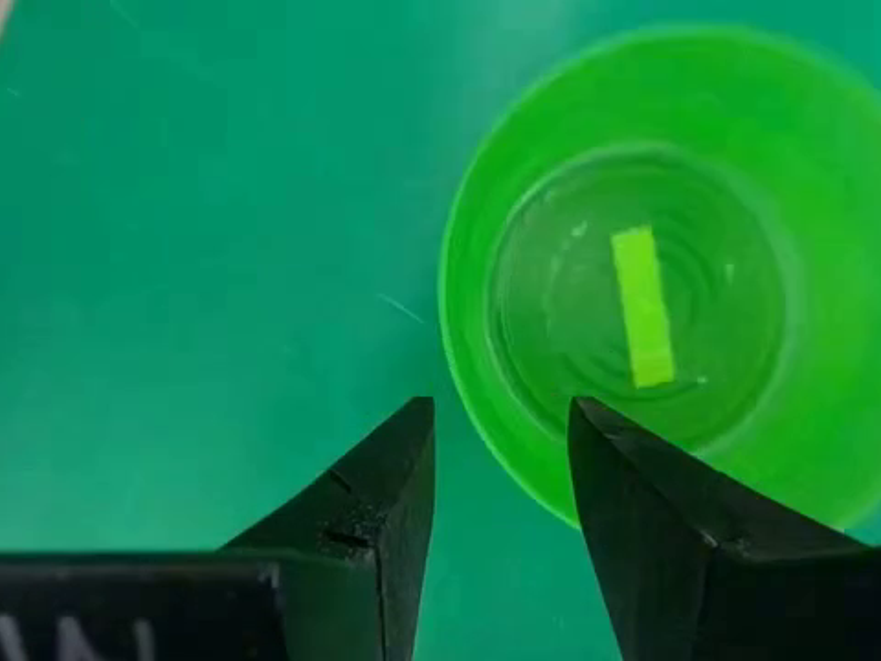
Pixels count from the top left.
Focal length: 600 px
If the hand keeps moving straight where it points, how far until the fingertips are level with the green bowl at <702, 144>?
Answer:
~7.7 cm.
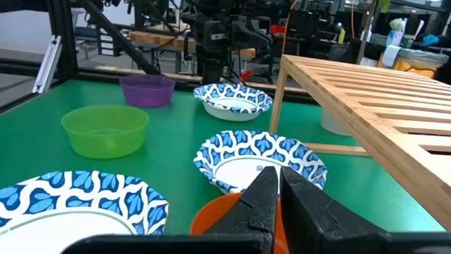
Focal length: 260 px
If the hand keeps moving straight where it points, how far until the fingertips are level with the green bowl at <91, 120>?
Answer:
~31.4 cm.
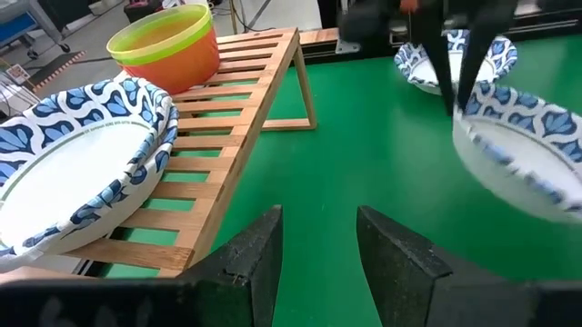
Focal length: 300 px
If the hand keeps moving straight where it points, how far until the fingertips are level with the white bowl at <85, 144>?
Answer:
~16.6 cm.
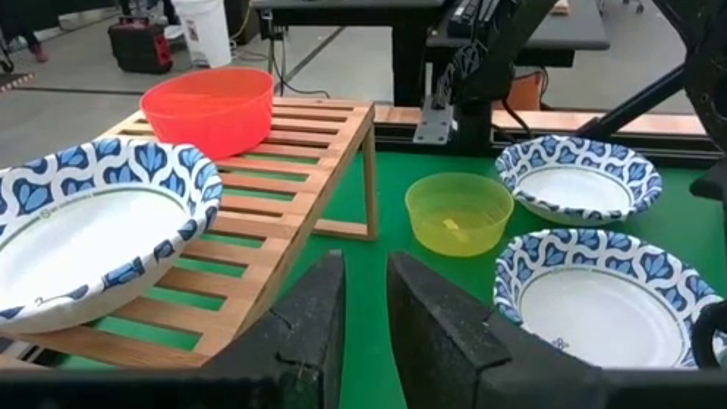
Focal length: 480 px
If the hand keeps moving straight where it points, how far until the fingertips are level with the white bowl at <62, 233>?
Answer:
~18.3 cm.
